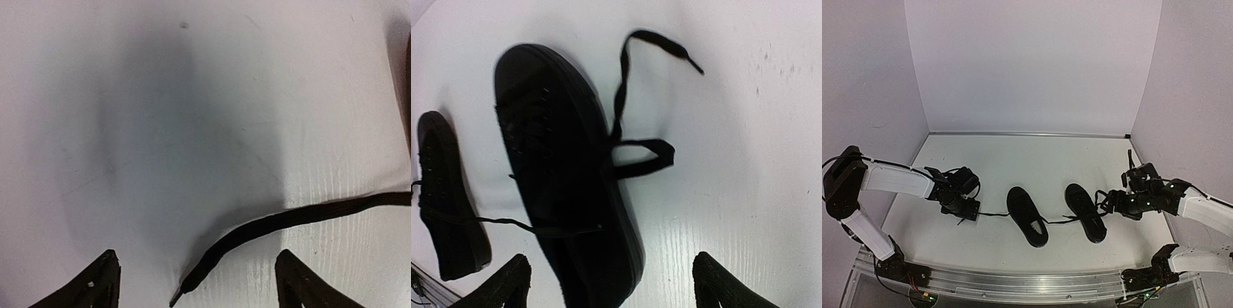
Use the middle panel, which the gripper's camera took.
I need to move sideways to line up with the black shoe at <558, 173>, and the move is 4.0 centimetres left.
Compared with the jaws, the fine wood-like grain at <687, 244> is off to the right.
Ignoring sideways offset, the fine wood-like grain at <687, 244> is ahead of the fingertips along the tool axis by 5.4 centimetres.
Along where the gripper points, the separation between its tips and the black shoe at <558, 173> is 7.3 centimetres.
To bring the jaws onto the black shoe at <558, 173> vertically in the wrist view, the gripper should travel 0.5 centimetres up.
